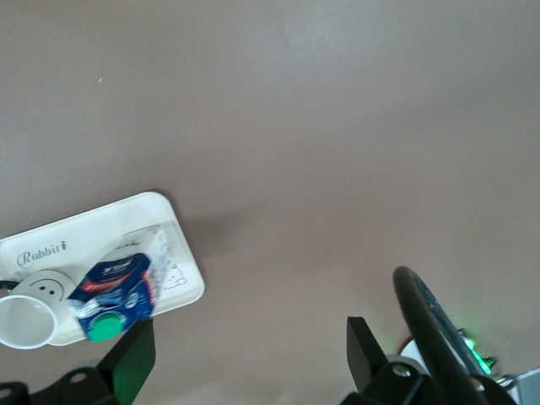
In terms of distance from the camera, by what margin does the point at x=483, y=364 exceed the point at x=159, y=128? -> Around 7.3 inches, I think.
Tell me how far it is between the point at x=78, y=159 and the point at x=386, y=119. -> 19.9 inches or so.
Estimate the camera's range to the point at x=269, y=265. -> I'd estimate 23.9 inches.
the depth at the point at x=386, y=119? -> I'd estimate 21.7 inches.
